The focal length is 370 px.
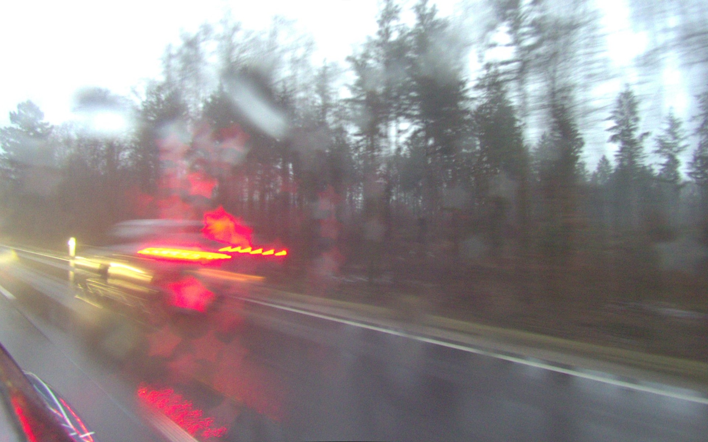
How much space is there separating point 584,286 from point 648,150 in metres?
10.4

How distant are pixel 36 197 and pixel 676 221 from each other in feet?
261

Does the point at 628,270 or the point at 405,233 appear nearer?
the point at 628,270

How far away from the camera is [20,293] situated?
876cm

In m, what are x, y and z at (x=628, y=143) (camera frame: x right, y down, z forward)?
(13.21, -3.50, 17.35)

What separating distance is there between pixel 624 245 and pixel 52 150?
69.4m

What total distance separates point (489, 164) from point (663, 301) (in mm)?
9846

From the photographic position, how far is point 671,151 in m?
17.6

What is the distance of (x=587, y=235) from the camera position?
37.3 ft

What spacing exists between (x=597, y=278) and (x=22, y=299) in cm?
2027

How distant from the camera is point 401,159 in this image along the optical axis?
1761 centimetres

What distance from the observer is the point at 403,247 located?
38.7ft

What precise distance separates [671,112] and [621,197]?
791cm

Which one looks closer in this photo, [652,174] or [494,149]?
[494,149]

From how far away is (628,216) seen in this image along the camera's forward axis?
17206mm

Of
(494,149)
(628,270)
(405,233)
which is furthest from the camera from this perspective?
(405,233)

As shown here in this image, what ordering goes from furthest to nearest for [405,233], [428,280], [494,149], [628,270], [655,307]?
[405,233] > [628,270] > [655,307] > [494,149] > [428,280]

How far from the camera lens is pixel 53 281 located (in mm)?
10826

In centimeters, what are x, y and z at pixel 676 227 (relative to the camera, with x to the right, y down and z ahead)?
(1289, 30, 1447)

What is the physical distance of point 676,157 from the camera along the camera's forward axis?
1769 cm

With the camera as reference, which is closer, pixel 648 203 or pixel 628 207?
pixel 648 203

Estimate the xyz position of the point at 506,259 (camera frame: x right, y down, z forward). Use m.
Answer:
(4.25, 1.03, 9.92)

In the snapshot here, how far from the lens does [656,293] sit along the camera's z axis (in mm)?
17867
